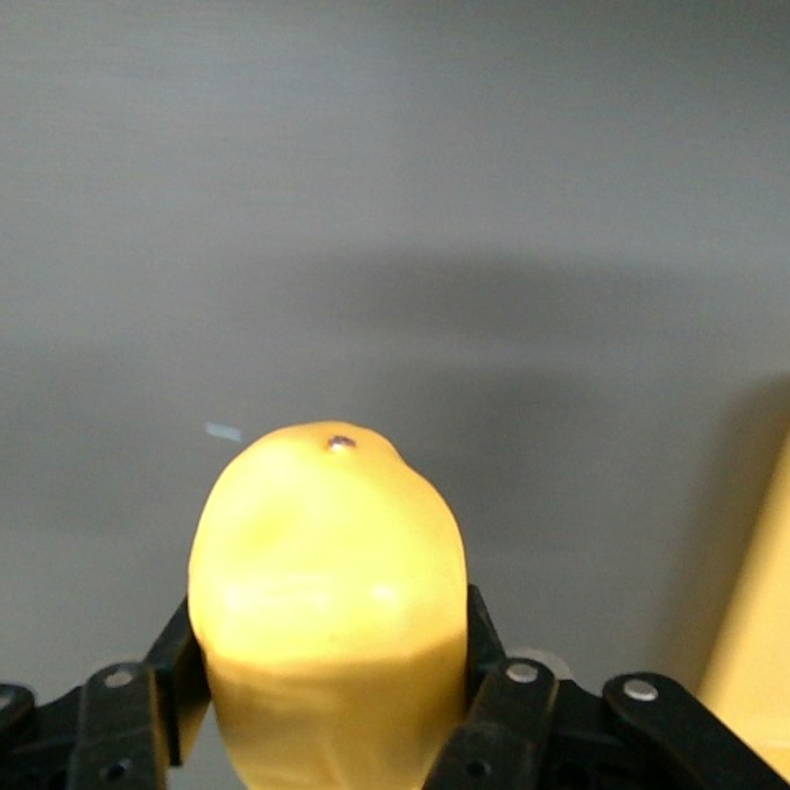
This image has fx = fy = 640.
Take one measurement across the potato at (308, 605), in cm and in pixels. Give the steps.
Physical size ~ 5.7 cm
Endpoints: (190, 605), (466, 605)
Size in pixels = 466 - 190 = 276 px
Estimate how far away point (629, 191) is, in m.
0.270
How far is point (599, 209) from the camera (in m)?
0.272
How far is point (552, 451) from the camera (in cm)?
31.2
